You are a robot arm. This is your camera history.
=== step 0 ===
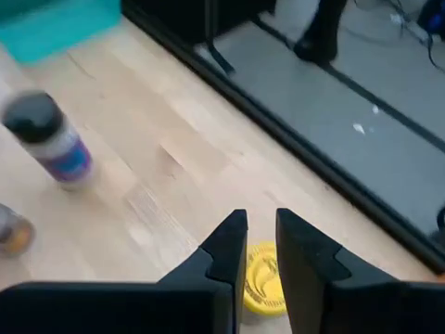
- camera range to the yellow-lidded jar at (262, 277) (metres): 0.199
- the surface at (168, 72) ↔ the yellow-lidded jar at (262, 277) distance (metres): 0.336
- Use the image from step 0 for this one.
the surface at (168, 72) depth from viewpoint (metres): 0.439
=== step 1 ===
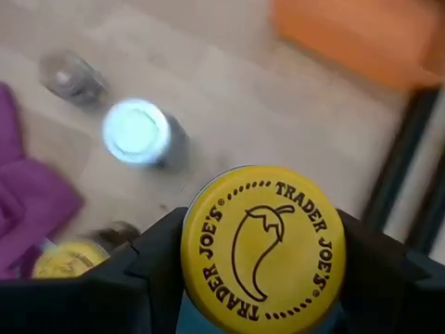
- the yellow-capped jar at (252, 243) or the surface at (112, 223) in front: yellow-capped jar at (252, 243)
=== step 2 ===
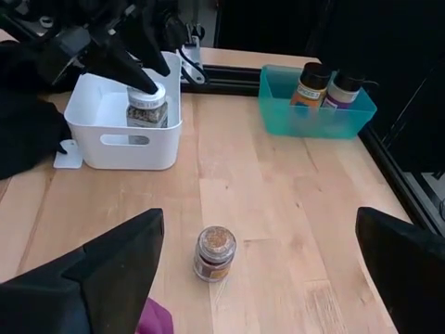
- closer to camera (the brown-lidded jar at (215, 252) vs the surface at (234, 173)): brown-lidded jar at (215, 252)
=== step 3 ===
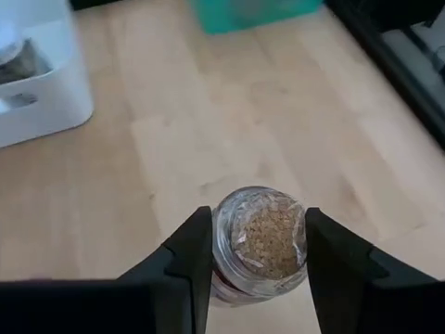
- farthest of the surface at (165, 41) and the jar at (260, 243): surface at (165, 41)
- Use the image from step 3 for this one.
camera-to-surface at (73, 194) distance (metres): 0.295
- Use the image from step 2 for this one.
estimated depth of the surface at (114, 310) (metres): 0.072
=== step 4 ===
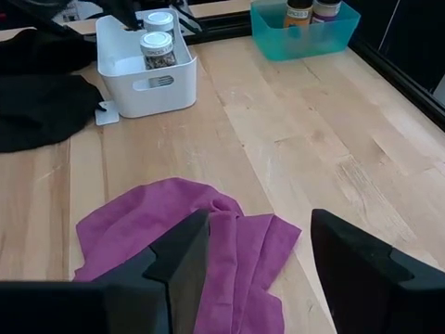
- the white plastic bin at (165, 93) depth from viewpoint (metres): 0.454
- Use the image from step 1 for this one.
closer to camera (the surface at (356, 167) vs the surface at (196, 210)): surface at (196, 210)
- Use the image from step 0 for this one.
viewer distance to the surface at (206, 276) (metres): 0.060
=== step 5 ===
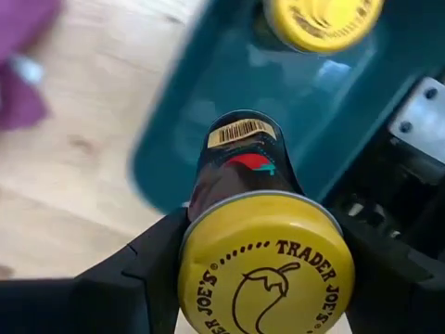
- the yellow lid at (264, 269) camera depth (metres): 0.074
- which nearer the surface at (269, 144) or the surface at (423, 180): surface at (269, 144)
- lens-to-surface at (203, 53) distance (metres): 0.230
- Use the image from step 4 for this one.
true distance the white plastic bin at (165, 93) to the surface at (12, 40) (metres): 0.291
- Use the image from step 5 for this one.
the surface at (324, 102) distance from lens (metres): 0.253
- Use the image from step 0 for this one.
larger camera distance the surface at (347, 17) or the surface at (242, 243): surface at (347, 17)
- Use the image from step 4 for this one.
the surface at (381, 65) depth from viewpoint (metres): 0.531
